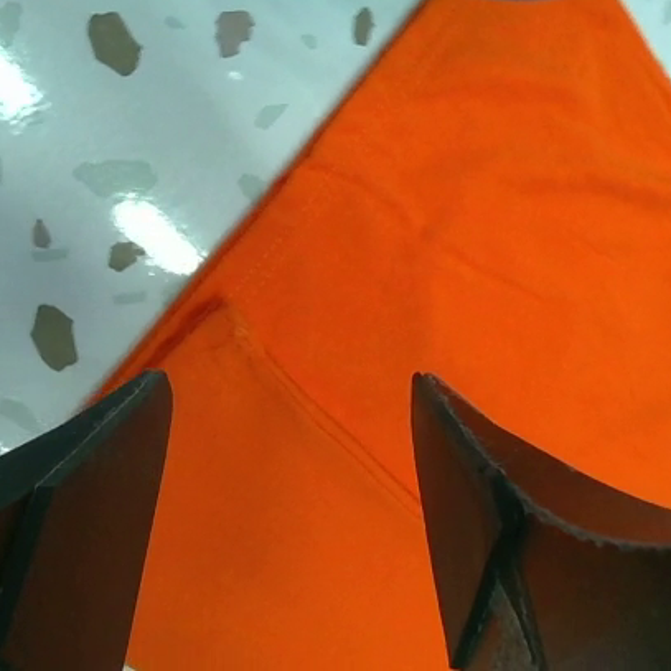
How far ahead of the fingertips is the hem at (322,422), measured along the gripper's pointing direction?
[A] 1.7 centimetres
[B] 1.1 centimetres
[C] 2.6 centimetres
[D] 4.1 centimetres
[D]
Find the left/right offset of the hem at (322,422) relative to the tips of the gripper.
0.8 centimetres to the right
